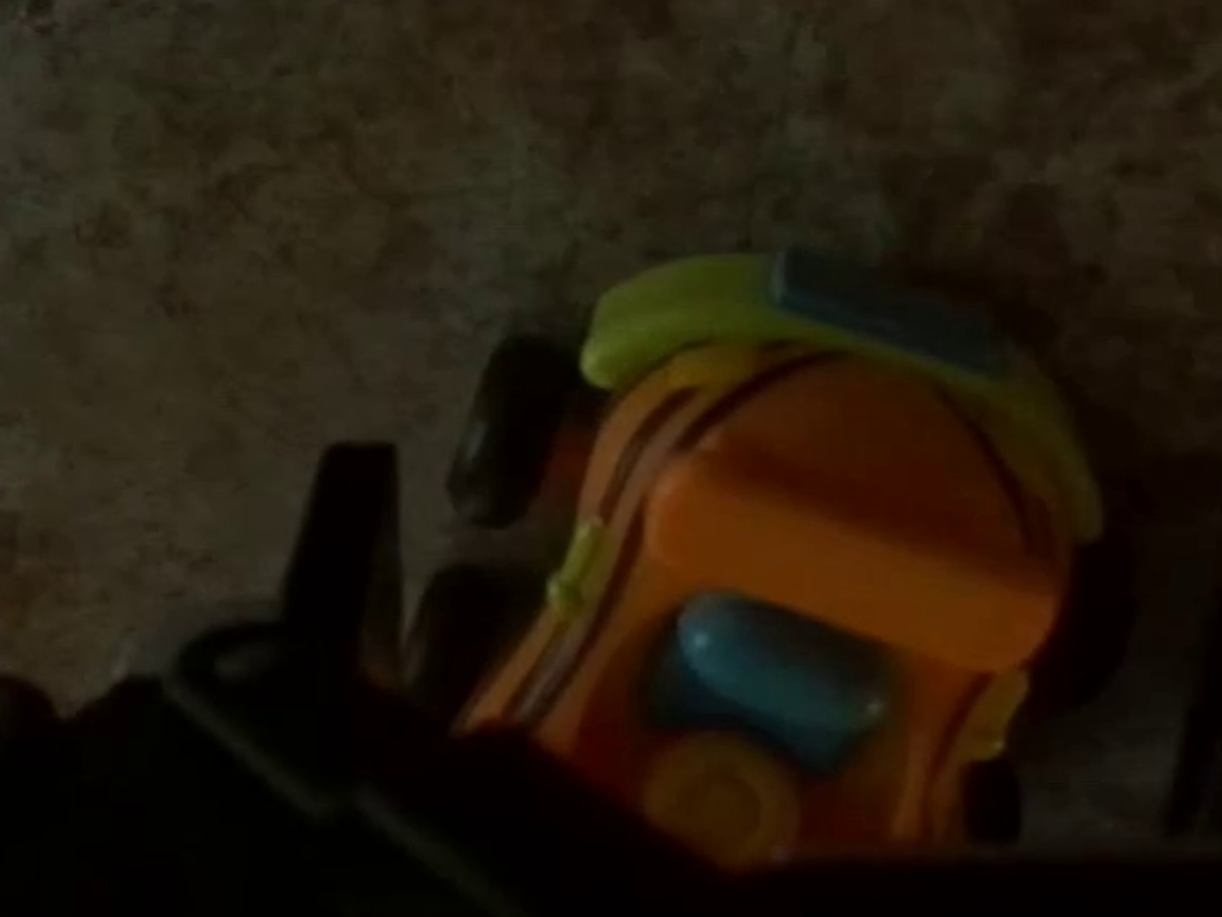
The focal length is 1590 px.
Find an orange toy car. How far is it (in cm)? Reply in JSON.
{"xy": [800, 473], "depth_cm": 18.1}
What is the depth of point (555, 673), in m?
0.204
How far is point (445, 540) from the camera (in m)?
0.263
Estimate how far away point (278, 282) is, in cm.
25.0
